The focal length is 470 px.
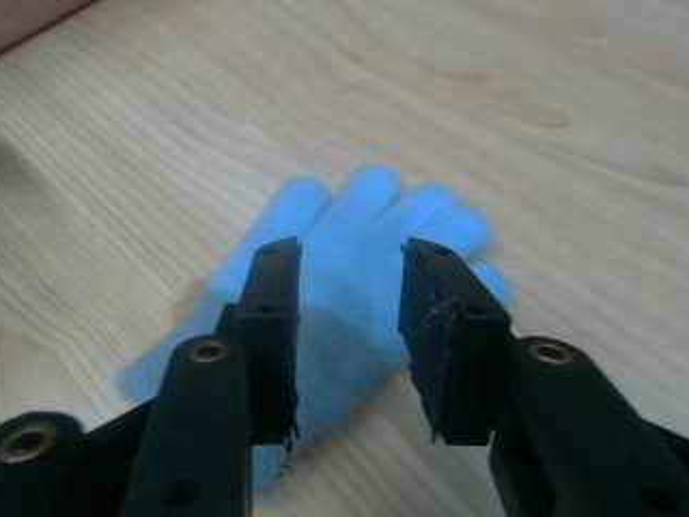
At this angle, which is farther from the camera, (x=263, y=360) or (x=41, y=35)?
(x=41, y=35)

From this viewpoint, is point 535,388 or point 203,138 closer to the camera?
point 535,388

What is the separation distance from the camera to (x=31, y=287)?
6.62 inches

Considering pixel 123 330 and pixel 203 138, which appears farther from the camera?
pixel 203 138

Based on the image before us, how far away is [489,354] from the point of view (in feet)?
0.249

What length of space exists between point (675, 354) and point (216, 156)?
185 mm

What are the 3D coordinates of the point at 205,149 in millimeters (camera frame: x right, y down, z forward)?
(-62, -48, 202)

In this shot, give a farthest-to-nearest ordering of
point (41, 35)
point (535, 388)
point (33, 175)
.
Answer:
point (41, 35) → point (33, 175) → point (535, 388)

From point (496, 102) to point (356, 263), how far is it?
0.112 m

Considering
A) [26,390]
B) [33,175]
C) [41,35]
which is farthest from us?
[41,35]

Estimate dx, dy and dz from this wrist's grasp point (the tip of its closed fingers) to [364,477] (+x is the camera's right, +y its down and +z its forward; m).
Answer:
(0.007, 0.059, 0.028)

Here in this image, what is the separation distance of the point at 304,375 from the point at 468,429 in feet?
0.225

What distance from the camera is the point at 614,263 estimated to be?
7.01 inches

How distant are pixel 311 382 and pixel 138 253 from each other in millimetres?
89

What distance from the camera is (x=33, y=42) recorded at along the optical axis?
0.779 feet

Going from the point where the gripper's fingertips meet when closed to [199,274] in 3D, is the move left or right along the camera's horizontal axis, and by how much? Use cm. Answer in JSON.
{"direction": "left", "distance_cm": 5.4}

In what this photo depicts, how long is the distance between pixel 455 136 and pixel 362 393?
121 mm

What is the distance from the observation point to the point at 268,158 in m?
0.200

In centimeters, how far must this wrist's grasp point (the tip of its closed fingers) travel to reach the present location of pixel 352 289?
4.3

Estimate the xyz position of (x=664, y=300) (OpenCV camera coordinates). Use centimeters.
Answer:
(11.0, 1.5, 17.1)

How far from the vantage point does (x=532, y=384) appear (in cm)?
6.7

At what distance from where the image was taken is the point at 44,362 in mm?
155

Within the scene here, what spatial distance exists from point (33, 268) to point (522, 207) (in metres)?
0.193

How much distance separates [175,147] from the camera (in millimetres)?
203

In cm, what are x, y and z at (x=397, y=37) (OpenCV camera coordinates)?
(2.6, -11.2, 24.0)

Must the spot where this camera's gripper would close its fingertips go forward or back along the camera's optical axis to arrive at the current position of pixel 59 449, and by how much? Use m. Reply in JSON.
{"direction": "back", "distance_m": 0.059}

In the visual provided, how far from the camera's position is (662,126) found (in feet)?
0.695
